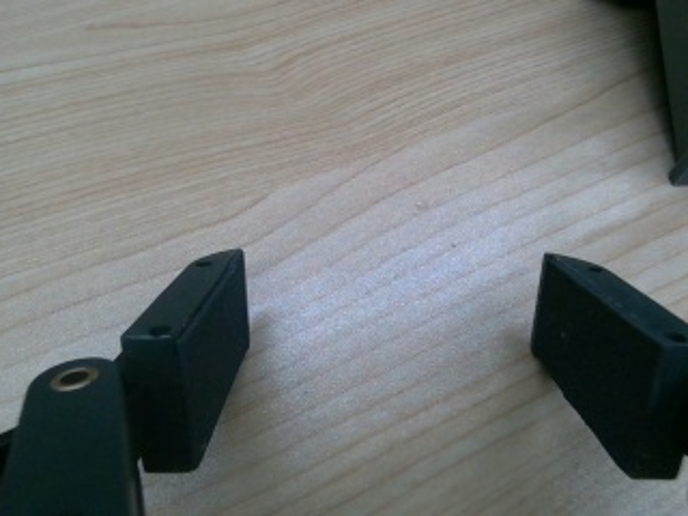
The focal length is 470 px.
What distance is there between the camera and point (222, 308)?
0.08 m

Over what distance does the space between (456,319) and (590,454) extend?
4.1 cm

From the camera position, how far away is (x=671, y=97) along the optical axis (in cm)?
14.5

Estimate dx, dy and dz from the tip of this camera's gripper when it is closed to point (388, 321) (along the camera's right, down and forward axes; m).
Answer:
(0.001, 0.008, 0.003)

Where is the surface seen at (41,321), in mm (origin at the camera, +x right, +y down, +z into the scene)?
(-75, 16, 116)

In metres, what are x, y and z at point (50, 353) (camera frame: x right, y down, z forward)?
(-0.070, 0.023, 0.112)

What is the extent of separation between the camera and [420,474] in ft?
0.33

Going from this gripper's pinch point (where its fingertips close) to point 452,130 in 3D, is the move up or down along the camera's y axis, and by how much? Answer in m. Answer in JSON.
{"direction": "up", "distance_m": 0.047}

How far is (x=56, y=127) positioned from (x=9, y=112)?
0.02 meters

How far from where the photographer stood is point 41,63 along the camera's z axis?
0.16 metres

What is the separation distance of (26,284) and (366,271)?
8.8cm

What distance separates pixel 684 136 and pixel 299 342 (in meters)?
0.13

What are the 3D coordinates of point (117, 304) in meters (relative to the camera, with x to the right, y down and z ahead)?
(-0.057, 0.012, 0.118)

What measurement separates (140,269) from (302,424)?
5.9cm

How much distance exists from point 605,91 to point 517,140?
0.130 ft

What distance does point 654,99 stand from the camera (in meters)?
0.15

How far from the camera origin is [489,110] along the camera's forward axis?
0.15 m

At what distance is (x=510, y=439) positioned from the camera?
103 millimetres

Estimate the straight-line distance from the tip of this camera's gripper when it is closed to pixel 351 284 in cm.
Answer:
1.1

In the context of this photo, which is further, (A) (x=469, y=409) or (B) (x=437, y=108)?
(B) (x=437, y=108)

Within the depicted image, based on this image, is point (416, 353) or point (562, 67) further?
point (562, 67)

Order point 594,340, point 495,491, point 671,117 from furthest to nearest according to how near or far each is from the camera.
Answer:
point 671,117 > point 495,491 > point 594,340

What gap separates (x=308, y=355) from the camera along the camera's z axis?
11.2 centimetres

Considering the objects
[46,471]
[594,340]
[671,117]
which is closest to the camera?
[46,471]

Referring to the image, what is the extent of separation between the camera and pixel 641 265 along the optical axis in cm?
12.4

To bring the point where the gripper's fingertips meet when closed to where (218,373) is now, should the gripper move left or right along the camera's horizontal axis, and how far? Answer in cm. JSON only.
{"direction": "left", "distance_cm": 3.1}

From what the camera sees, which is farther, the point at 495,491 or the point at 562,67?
the point at 562,67
